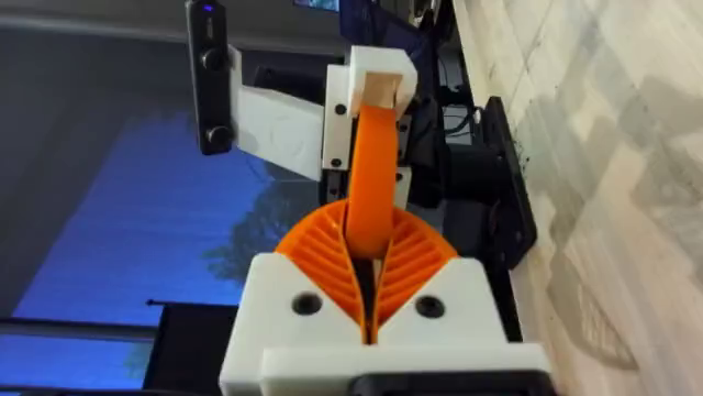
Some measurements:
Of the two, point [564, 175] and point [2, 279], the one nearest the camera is point [564, 175].
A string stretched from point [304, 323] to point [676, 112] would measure 23.2cm.
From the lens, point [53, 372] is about 198.8cm away.
